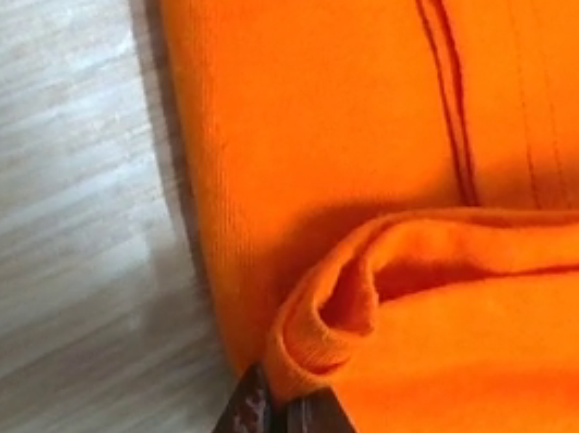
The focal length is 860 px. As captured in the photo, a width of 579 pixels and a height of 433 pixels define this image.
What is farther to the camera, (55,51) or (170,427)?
(170,427)

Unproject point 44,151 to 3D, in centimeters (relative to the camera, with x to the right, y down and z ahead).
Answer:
(-3.4, -0.9, 12.0)

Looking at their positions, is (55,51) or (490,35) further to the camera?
(490,35)

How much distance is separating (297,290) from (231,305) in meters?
0.01

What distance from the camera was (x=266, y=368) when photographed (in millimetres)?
140

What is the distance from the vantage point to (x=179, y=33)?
0.13 meters

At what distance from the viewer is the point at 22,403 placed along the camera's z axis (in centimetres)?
12.7

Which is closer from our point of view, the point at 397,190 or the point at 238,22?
the point at 238,22

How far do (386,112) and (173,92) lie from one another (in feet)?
0.14

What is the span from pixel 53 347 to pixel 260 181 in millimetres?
41

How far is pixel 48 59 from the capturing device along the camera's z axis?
4.63 inches

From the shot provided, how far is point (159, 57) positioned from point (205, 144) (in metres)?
0.01

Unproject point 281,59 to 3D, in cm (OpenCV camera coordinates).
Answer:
(-0.1, -2.5, 13.7)

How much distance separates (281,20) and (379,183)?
0.04 meters

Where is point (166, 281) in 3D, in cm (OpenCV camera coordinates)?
(-2.0, 1.1, 13.7)

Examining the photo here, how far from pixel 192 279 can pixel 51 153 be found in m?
0.03

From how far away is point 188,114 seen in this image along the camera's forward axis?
0.427 feet

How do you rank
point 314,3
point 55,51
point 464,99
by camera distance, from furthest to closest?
point 464,99 > point 314,3 > point 55,51

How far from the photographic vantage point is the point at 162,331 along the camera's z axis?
0.14 metres

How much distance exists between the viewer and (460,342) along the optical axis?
0.16 metres

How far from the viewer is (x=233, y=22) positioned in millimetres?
130

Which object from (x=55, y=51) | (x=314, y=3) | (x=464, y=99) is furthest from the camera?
(x=464, y=99)

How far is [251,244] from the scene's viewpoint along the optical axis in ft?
0.46
